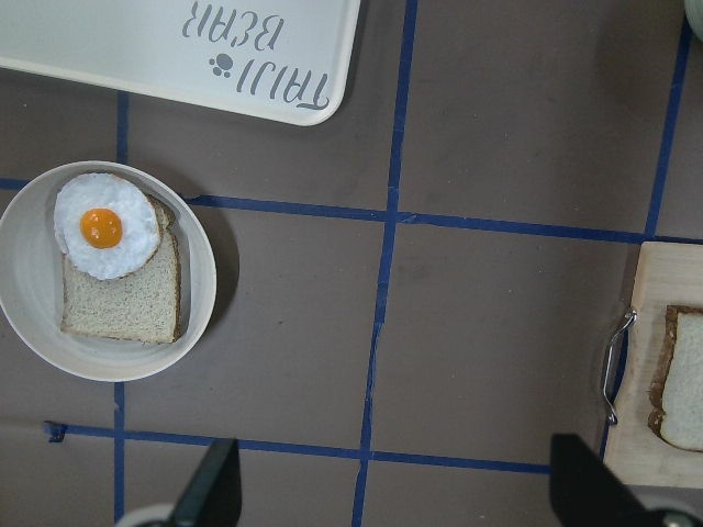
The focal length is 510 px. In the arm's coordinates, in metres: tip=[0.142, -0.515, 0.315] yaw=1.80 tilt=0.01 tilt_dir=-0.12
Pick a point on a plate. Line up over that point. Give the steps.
Plate: pixel (22, 318)
Spot straight below the gripper: (369, 283)
Offset right in the picture ≈ -0.317 m
Offset up in the picture ≈ -0.021 m
Picture right, in the arm's axes = (cos(yaw), sin(yaw)) = (cos(1.80), sin(1.80)) = (-0.227, 0.974)
Picture up, in the arm's axes = (-sin(yaw), cos(yaw)) = (-0.974, -0.227)
Move = offset right * picture right + offset up * picture up = -0.317 * (-0.227, 0.974) + (-0.021) * (-0.974, -0.227) = (0.092, -0.304) m
Target = tip + move = (0.142, -0.515) + (0.092, -0.304) = (0.234, -0.819) m
Distance to move = sqrt(0.092^2 + (-0.304)^2) = 0.318 m
Lined up before the move (within 0.02 m)? 0.318 >= 0.02, so no
